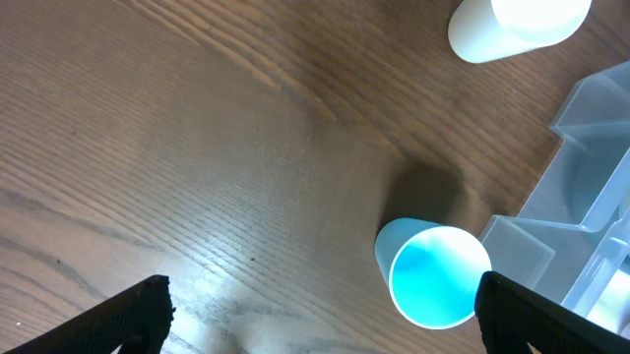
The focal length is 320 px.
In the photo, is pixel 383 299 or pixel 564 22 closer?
pixel 564 22

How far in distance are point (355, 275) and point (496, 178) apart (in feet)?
0.56

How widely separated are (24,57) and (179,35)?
0.13 meters

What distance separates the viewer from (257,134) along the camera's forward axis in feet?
0.96

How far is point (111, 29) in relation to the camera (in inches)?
10.90

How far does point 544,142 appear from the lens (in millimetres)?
317

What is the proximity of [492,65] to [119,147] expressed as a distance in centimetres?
35.8

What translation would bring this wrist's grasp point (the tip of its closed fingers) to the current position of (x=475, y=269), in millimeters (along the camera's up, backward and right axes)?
(-38, -151, 124)

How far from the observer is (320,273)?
308mm

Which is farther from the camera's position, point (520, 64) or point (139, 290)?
point (520, 64)

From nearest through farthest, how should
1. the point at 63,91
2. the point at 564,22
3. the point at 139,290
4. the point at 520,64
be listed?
1. the point at 139,290
2. the point at 564,22
3. the point at 63,91
4. the point at 520,64

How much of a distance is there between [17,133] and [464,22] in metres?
0.40

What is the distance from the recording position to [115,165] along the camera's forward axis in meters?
0.29

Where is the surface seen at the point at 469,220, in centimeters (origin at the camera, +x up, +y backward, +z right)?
(-4.3, -31.7, 15.1)

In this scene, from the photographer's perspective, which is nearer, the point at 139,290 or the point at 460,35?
the point at 139,290

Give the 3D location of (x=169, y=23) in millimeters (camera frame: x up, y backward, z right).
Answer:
(137, -281, -130)

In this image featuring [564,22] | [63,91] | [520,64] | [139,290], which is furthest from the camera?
[520,64]

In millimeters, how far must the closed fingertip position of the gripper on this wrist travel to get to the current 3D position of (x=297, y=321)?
240

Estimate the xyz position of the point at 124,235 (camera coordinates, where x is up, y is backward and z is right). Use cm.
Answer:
(-5.3, -29.1, -17.6)

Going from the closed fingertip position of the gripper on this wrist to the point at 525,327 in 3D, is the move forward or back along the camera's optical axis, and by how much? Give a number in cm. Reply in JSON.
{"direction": "back", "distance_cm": 2.8}

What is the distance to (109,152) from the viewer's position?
28.4cm

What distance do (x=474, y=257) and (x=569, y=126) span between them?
0.593 feet

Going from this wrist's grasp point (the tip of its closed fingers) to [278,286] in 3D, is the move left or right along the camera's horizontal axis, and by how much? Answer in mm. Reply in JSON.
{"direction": "left", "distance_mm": 36}

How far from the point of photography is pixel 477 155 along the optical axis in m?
0.31

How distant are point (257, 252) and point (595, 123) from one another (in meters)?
0.35

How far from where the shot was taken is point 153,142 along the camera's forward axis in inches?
11.30

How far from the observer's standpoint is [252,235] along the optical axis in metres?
0.30
